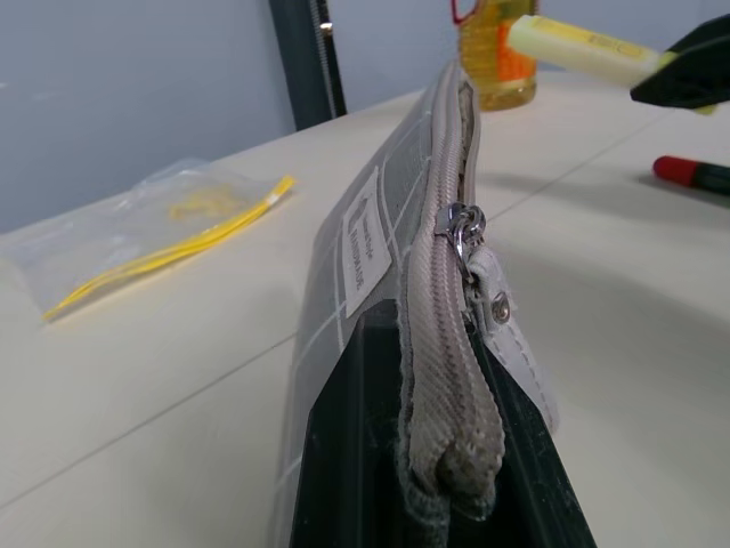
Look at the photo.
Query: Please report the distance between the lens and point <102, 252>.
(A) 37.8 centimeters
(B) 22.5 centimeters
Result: A
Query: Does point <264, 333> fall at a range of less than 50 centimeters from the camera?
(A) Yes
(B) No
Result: A
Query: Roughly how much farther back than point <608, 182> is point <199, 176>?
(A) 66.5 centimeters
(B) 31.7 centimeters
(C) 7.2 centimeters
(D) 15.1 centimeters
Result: D
